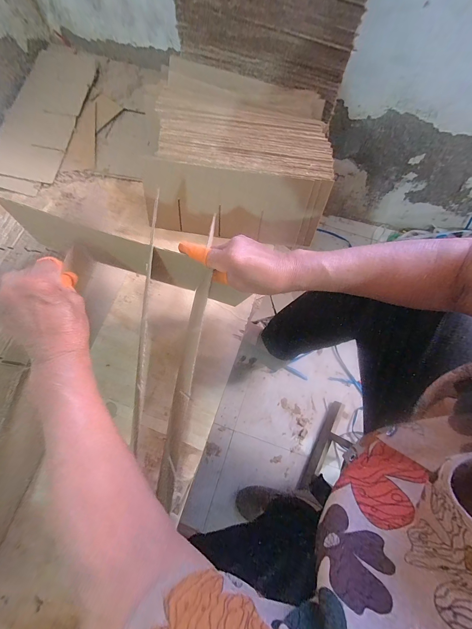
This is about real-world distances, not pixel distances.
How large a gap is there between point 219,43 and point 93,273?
481 mm

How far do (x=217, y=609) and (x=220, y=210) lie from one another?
1.706 feet

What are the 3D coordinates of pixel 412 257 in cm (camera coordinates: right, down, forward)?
(19.5, -6.3, 27.4)

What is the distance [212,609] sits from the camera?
0.148 m

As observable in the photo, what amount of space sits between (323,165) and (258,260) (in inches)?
11.29

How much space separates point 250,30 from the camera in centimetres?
43.9

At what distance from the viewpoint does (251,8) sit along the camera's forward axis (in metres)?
0.418

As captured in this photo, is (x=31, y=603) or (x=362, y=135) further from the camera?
(x=362, y=135)

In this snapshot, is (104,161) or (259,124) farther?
(104,161)

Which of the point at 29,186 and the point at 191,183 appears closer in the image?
the point at 191,183

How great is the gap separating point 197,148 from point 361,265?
366 millimetres

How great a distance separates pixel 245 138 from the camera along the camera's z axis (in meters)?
0.457

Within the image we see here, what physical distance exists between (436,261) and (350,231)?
75.4 centimetres

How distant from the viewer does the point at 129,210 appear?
0.554m

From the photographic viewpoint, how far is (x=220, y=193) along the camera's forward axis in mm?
475

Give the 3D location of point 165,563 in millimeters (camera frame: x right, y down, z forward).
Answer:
(-53, 189, 188)

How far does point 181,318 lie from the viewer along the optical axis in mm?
491

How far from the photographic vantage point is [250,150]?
0.452 meters

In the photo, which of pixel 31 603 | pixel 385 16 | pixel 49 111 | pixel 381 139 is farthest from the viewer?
pixel 381 139

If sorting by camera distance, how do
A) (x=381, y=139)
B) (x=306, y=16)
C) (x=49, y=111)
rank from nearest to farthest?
1. (x=306, y=16)
2. (x=49, y=111)
3. (x=381, y=139)

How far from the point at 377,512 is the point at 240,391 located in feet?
1.850

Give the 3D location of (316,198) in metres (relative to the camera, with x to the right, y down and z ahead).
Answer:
(0.149, -0.215, 0.459)

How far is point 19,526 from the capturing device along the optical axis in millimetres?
364
